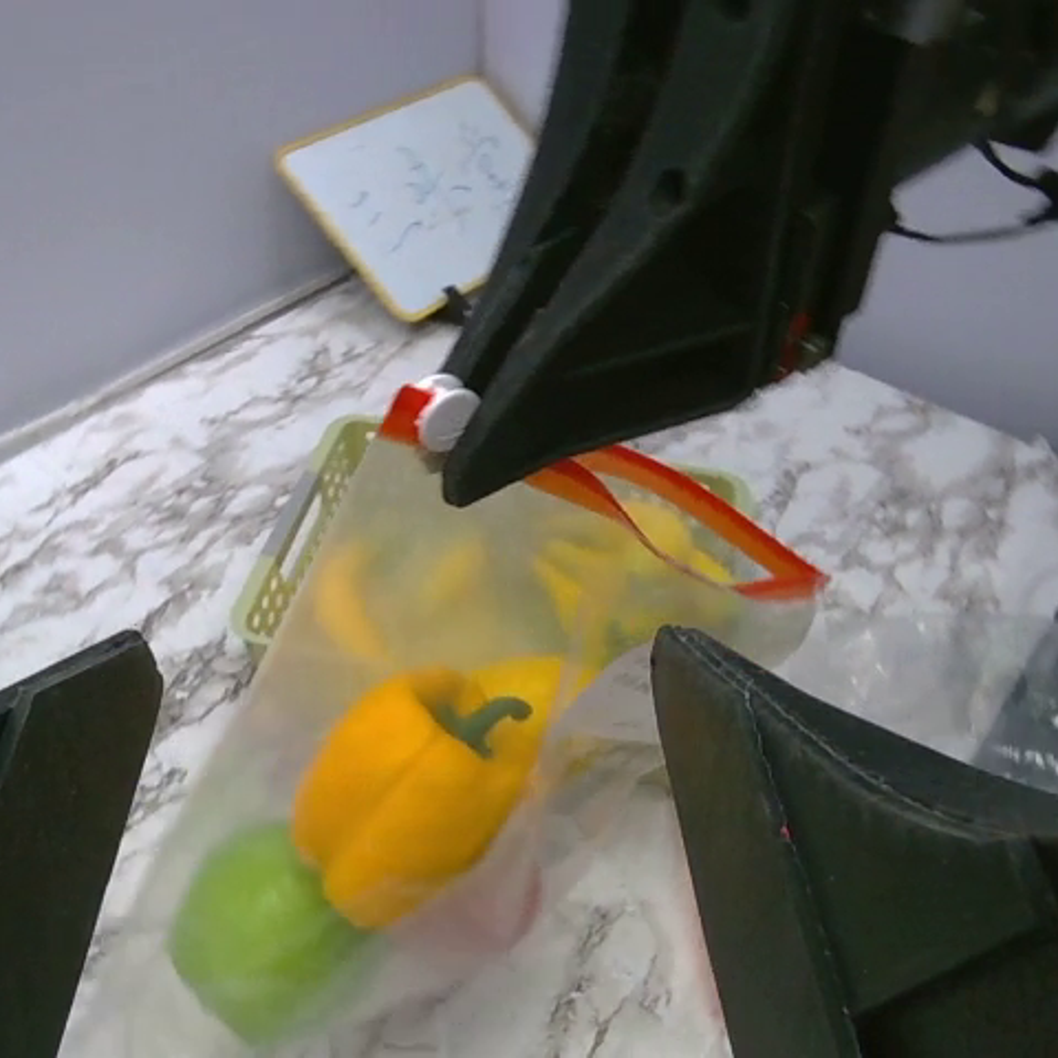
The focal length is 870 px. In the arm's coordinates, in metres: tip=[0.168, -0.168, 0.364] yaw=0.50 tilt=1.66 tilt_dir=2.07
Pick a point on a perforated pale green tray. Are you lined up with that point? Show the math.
Perforated pale green tray: pixel (292, 545)
Where the gripper would land if lowered straight down: below the picture
Gap right in the picture ≈ -0.094 m
Gap up in the picture ≈ 0.296 m
Picture right, in the arm's axes = (cos(yaw), sin(yaw)) = (cos(0.50), sin(0.50)) = (0.878, 0.479)
Picture up, in the arm's axes = (-sin(yaw), cos(yaw)) = (-0.479, 0.878)
Move = gap right × picture right + gap up × picture up = -0.094 × (0.878, 0.479) + 0.296 × (-0.479, 0.878) = (-0.224, 0.215) m
Goal = tip + move = (0.168, -0.168) + (-0.224, 0.215) = (-0.056, 0.047) m
Distance to move = √((-0.224)² + 0.215²) = 0.310 m
Lined up (within 0.02 m)? 0.310 ≥ 0.02, so no
